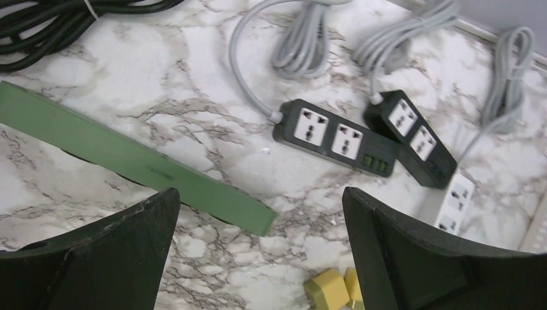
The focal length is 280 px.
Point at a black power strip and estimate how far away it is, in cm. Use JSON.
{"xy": [312, 129], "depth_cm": 30.9}
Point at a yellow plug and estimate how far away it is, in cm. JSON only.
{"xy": [325, 290], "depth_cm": 32.7}
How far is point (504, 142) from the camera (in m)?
0.476
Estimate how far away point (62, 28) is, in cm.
23.5
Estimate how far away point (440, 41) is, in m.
0.414
